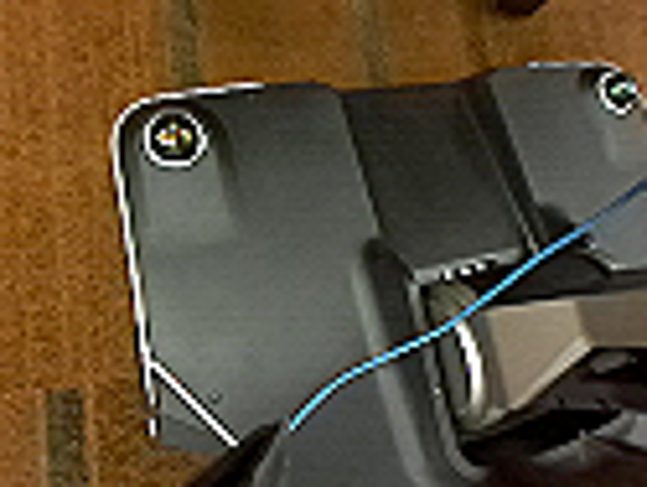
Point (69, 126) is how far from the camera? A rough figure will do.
70 cm
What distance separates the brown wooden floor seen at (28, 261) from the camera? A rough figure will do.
67 cm
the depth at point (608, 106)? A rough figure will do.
57 cm
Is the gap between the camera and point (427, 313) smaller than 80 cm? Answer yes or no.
Yes
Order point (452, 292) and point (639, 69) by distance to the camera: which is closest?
Point (452, 292)
